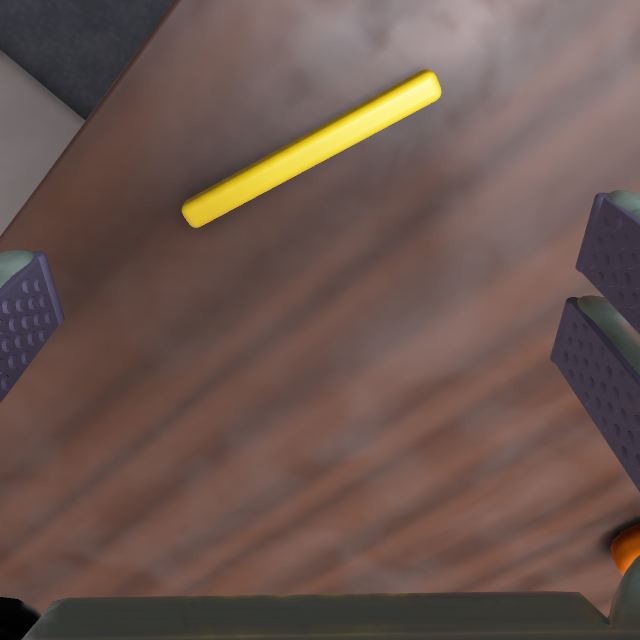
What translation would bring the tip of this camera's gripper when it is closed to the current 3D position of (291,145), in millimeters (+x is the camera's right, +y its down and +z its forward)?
(-9, -52, 60)

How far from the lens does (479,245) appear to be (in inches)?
8.65

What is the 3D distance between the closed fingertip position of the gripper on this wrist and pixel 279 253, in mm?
93

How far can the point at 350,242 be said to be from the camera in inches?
8.60

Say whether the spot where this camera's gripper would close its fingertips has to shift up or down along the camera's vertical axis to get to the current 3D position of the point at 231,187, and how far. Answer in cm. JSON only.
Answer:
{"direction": "up", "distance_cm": 3.8}

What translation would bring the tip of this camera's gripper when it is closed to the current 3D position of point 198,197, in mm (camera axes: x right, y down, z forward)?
(-43, -36, 69)

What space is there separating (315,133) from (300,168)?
0.013 meters

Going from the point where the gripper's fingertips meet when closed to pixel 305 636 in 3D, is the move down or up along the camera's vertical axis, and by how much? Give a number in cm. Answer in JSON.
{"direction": "down", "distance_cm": 3.1}

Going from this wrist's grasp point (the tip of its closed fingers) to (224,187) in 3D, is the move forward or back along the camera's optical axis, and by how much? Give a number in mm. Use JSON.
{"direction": "forward", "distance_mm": 66}

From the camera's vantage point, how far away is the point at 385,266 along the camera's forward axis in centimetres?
22.4

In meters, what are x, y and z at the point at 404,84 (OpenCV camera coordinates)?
(0.027, -0.077, 0.180)

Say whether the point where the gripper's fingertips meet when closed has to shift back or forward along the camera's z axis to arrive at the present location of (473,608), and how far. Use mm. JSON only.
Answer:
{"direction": "back", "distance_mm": 87}

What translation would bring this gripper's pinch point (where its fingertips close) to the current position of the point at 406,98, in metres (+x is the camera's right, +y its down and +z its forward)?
(0.030, -0.064, 0.050)

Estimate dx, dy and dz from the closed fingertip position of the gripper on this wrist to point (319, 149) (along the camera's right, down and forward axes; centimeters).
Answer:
(0.1, -5.0, 5.8)

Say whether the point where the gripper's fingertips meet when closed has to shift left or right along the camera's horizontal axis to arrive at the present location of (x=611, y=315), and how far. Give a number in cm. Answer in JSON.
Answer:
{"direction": "right", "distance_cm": 6.6}

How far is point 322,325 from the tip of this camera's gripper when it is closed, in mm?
110

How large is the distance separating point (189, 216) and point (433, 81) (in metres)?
0.096

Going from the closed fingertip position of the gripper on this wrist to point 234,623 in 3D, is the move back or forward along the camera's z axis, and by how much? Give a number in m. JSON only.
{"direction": "back", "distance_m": 0.088}

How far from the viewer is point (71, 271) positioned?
22.3 centimetres
